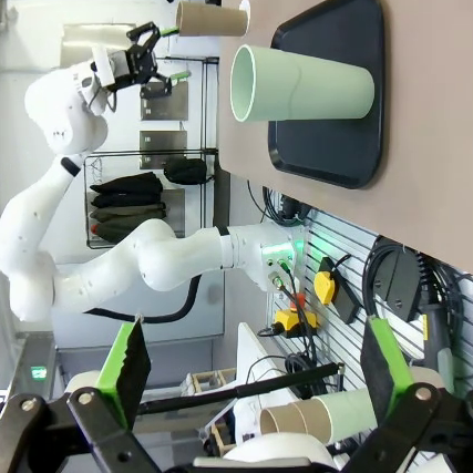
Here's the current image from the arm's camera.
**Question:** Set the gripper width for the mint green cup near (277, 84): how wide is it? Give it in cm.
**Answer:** 7.3 cm

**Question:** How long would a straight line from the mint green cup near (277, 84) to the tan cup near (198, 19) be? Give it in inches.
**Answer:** 20.8 in

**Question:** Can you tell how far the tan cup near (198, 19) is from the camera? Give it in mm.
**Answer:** 818 mm

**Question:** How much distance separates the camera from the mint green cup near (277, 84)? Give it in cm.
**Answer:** 40.4 cm

